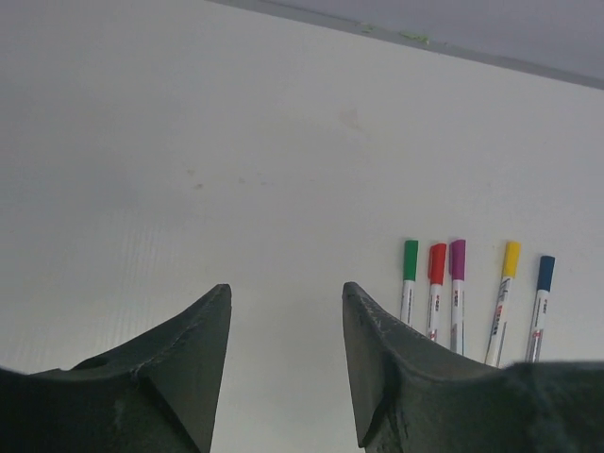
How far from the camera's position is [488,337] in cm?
35.0

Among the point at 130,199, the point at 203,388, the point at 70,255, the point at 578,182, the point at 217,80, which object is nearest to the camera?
the point at 203,388

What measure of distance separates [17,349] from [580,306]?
1.691 ft

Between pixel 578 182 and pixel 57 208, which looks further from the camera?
pixel 578 182

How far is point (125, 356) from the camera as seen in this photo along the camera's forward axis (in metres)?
0.078

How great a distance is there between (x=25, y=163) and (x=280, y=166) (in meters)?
0.213

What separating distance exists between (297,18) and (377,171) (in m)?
0.205

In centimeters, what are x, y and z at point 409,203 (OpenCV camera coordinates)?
(10.4, -2.7, 37.4)

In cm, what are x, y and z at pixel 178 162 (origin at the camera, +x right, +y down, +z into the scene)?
(-11.4, -6.0, 32.8)

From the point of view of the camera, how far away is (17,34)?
328mm

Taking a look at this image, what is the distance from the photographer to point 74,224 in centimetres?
29.2

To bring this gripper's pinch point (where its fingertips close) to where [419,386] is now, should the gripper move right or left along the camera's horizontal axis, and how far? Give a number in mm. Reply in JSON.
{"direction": "right", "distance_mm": 25}

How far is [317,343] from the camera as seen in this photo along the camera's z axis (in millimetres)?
310

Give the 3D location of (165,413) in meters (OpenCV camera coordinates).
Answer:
(-0.029, 0.038, 0.075)

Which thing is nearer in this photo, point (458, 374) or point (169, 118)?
point (458, 374)

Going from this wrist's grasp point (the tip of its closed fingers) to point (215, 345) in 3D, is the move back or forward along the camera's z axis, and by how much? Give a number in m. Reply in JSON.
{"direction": "back", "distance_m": 0.032}

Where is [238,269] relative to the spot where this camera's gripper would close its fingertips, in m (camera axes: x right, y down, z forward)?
(-0.050, 0.009, 0.164)

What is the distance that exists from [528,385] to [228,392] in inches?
11.18

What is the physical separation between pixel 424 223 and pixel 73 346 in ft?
1.057

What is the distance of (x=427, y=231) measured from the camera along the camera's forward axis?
36.9 centimetres

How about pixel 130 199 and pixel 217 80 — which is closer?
pixel 130 199

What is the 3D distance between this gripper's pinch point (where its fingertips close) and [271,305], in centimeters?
16.8

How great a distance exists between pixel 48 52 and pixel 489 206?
45.9 centimetres

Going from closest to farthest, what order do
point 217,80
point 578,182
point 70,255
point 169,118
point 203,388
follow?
point 203,388, point 70,255, point 169,118, point 217,80, point 578,182

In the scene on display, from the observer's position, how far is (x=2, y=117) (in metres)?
0.303

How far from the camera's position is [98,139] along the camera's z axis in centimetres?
31.7

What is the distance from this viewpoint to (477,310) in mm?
356
